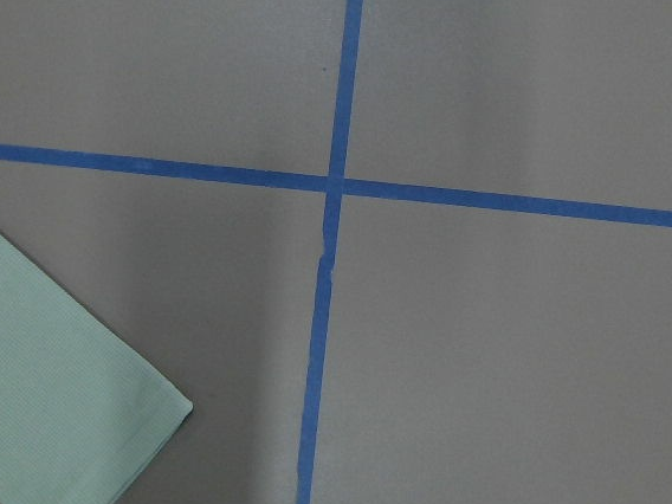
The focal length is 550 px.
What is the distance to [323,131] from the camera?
343 mm

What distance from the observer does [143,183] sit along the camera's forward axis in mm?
344

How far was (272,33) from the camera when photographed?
0.342 m

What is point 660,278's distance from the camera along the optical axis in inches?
13.47

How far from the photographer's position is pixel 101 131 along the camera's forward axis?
344mm

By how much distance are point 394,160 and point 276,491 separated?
0.221 m

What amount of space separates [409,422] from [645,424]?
0.487 ft

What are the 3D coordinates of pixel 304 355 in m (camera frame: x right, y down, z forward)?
(-0.020, 0.065, 0.345)

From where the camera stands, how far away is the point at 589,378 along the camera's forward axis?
1.126ft

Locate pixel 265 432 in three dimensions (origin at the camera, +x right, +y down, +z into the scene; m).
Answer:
(-0.044, 0.113, 0.345)

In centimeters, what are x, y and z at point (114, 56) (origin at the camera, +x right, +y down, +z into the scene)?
(-13.9, -12.3, 34.3)

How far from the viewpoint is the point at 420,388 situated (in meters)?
0.344

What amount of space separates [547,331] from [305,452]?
169mm

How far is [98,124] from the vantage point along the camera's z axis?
0.344 m

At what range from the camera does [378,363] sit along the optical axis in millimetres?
344

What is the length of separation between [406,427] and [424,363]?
0.136ft

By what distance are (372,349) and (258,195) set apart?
12.0 cm

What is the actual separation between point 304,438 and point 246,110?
0.209 meters
